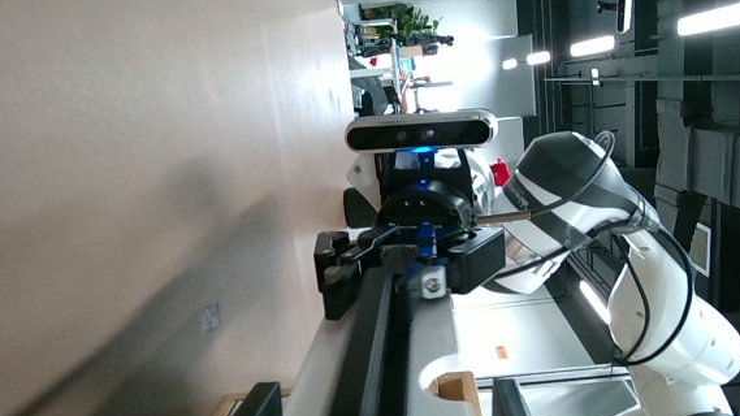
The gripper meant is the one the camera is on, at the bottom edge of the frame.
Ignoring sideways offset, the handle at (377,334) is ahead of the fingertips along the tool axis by 5.4 cm.
